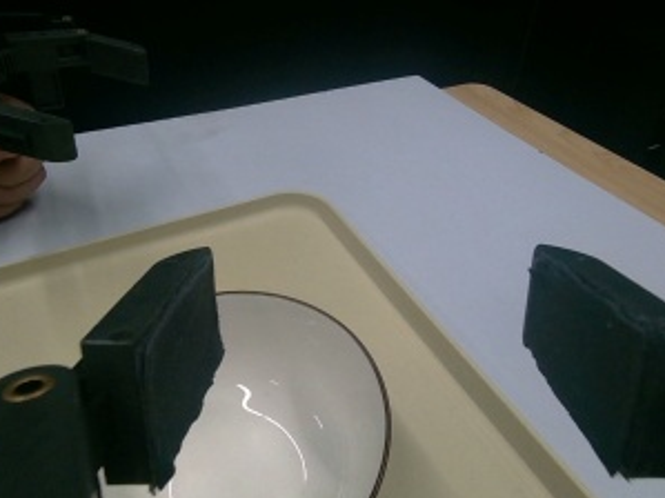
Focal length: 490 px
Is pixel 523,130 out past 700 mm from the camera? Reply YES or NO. NO
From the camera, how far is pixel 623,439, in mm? 70 mm from the camera.
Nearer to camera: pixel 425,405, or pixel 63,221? Pixel 425,405 is nearer.
